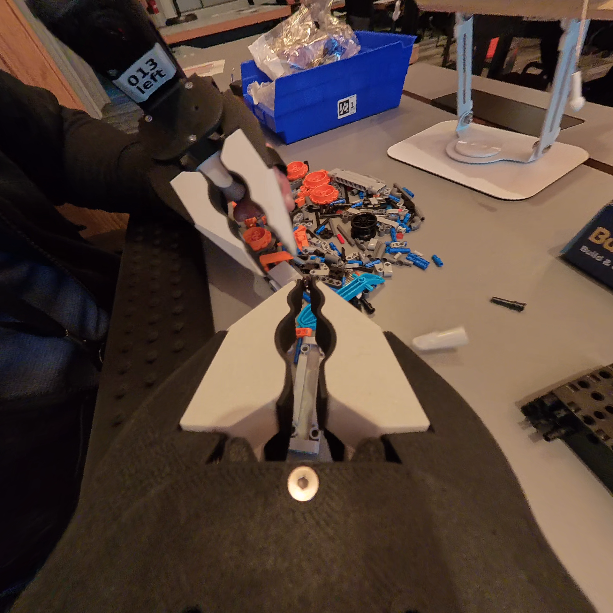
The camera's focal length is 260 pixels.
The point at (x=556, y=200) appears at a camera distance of 11.8 in.
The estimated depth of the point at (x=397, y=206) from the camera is 12.9 in.
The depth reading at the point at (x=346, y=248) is 11.9 in.
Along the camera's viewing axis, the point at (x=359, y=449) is 2.3 in out.
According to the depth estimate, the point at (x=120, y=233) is 21.3 in from the camera.
